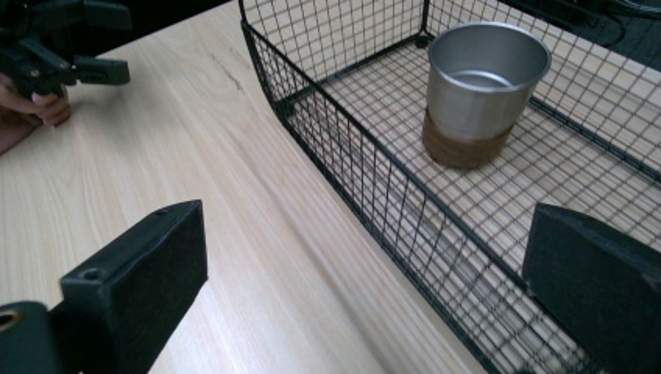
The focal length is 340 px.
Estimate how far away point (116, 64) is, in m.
0.308
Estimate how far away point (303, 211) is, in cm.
28.4
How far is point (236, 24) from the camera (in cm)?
47.2
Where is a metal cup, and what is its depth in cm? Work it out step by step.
Location: (490, 58)
Edges: (481, 164), (492, 23)
Size in pixels = √((492 − 481)² + (164 − 23)²) = 141 px
Actual size ≈ 10.7 cm
Distance = focal length × actual size ÷ size in pixels = 340 × 10.7 ÷ 141 = 25.8 cm
